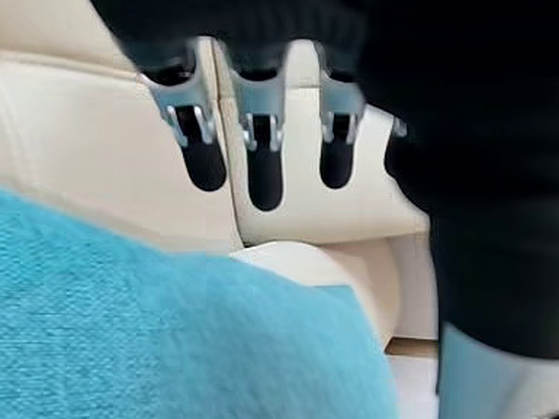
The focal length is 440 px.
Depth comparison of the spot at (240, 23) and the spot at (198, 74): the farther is the spot at (198, 74).
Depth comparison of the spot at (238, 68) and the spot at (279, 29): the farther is the spot at (238, 68).
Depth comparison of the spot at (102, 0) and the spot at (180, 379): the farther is the spot at (180, 379).
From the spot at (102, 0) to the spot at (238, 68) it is 7 cm.
